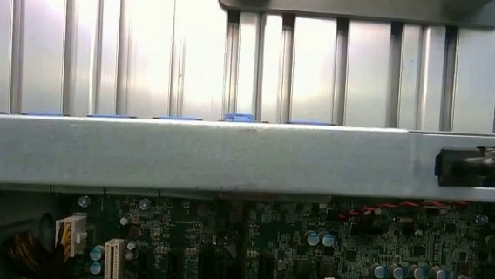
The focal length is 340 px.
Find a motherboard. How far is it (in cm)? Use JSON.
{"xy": [383, 268], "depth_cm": 23.0}
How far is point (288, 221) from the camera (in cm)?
23.3
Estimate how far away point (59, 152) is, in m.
0.082
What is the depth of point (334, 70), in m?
0.247
